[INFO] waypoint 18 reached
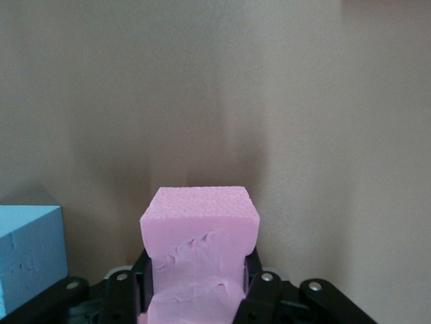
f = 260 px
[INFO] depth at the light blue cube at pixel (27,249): 16.8 cm
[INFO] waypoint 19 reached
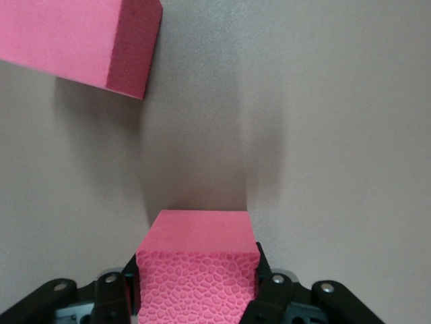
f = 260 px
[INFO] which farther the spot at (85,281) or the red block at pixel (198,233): The spot at (85,281)
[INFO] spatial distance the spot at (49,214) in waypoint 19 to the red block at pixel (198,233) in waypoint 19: 11.6 cm
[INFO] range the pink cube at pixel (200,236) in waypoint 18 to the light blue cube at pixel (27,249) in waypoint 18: 12.2 cm
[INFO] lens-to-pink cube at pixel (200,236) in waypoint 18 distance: 13.3 cm
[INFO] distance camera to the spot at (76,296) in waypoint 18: 10.1 cm
